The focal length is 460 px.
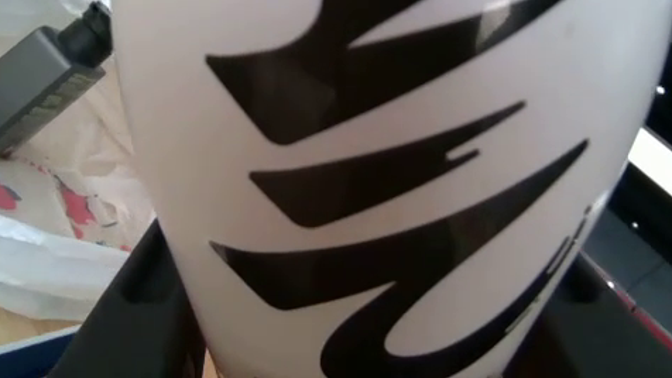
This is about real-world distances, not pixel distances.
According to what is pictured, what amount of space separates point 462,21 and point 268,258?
0.037 metres

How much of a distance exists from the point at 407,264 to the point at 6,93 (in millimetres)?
337

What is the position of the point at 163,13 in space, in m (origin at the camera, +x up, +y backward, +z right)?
(0.019, -0.049, -0.019)

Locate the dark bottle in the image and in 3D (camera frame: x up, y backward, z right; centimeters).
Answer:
(23, 85), at (7.0, -29.8, -20.9)

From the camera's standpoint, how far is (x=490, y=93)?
0.164 ft

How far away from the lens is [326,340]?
0.227ft

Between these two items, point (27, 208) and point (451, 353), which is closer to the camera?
point (451, 353)

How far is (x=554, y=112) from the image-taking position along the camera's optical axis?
0.053 meters

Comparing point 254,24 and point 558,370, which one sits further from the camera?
point 558,370

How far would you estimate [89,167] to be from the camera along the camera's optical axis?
41.7 cm

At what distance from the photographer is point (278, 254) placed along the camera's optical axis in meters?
0.061

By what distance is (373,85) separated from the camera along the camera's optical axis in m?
0.049

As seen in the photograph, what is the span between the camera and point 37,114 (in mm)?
317

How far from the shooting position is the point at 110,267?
0.242m

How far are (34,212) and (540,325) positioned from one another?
0.358 metres

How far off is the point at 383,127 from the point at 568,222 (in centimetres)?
3.1

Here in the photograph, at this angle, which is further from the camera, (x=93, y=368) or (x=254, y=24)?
(x=93, y=368)

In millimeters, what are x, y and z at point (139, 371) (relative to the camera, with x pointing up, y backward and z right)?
(-27, -68, -29)
